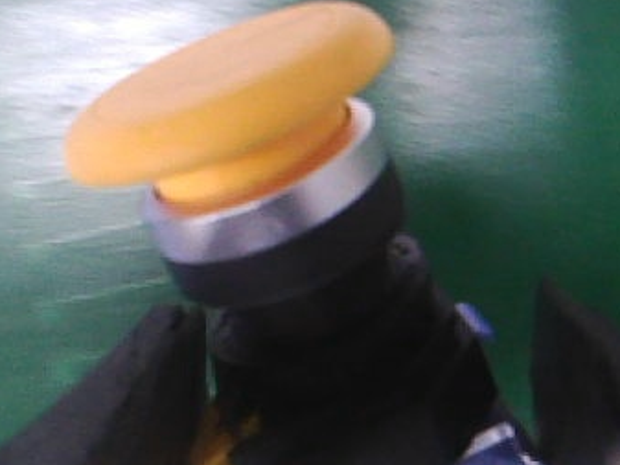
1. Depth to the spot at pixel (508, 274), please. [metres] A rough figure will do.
0.22 m
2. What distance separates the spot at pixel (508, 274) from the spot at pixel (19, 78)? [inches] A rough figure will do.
5 in
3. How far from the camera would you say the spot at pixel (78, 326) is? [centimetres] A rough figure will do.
23 cm
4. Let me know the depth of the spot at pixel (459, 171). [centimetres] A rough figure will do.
22 cm
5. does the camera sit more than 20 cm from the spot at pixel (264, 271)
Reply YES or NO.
NO
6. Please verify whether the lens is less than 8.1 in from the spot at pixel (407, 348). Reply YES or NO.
YES
